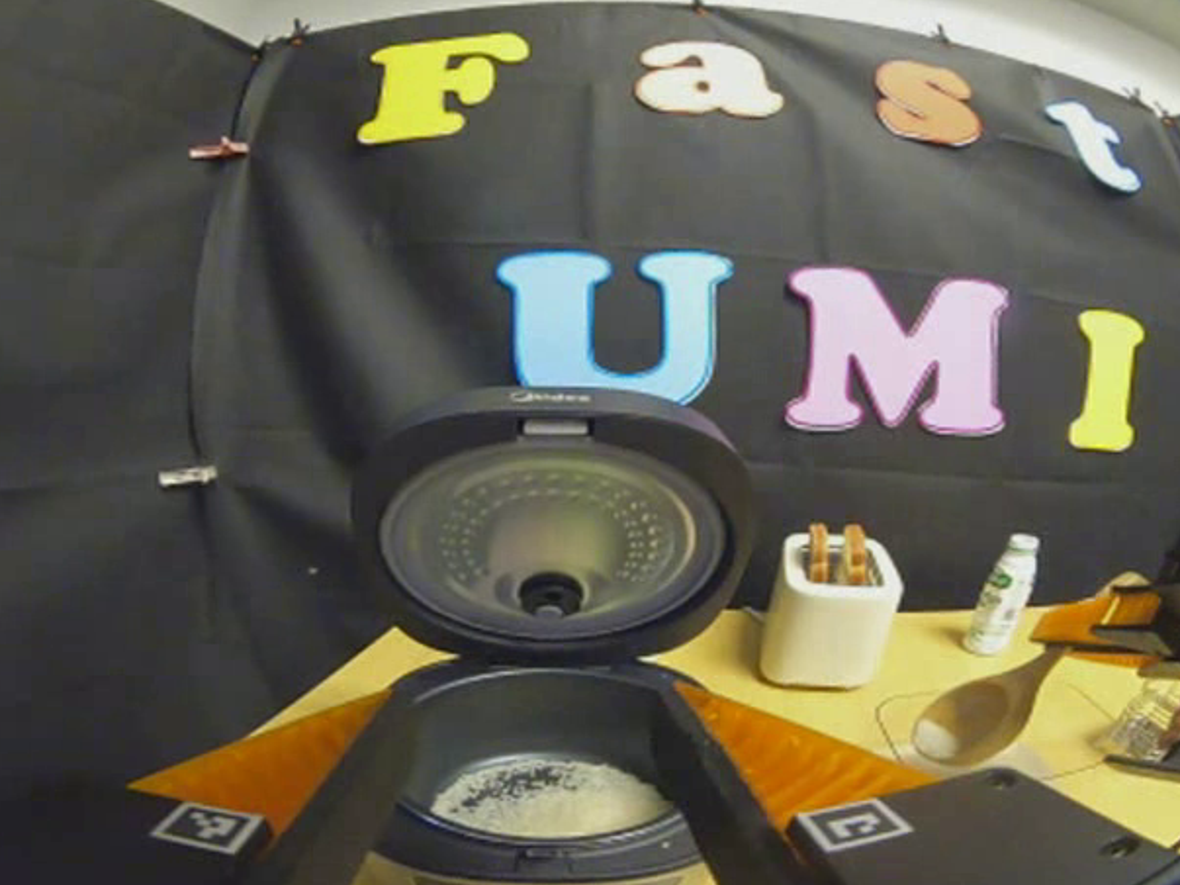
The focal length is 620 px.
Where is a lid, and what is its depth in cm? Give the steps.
Location: (544, 502)
Edge pixels: (352, 521), (751, 530)
Size in pixels = √((751 − 352)² + (530 − 521)²) = 399 px
Actual size ≈ 24.0 cm
Distance = focal length × actual size / size in pixels = 620 × 24.0 / 399 = 37.3 cm
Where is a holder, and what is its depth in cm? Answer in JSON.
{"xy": [822, 639], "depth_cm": 59.5}
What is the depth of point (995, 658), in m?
0.61
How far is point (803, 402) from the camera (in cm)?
85.5
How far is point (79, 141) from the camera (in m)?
0.66
